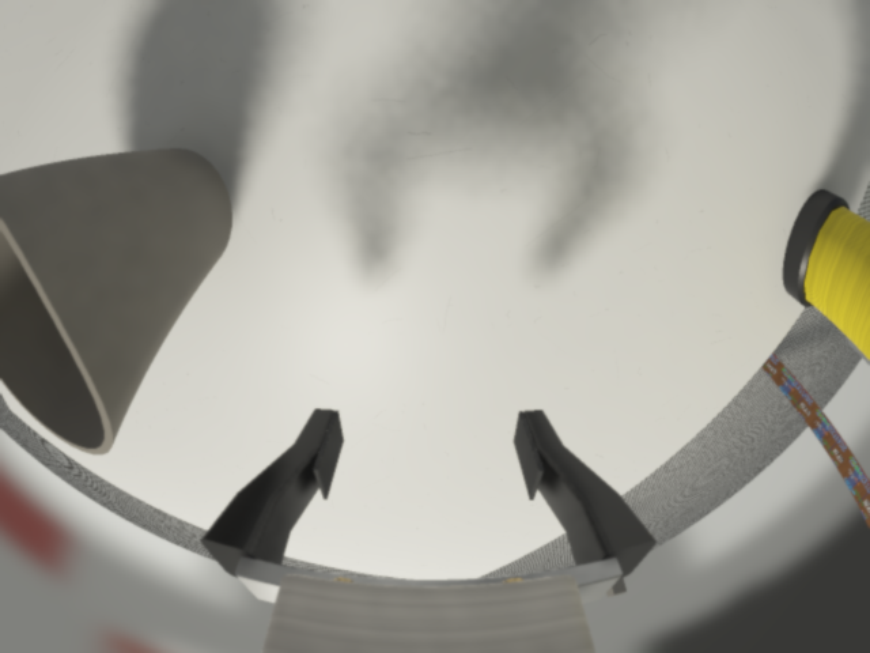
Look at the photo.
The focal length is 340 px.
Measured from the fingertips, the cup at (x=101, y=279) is 11.2 centimeters away.
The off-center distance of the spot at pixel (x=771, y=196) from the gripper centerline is 20.4 centimeters right.
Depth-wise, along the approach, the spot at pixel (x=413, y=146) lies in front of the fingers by 3.9 centimeters.
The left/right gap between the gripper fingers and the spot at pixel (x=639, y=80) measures 8.9 centimeters right.
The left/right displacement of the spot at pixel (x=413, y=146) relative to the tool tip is 0.5 centimeters left.
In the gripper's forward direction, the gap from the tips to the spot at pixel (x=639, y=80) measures 3.4 centimeters.
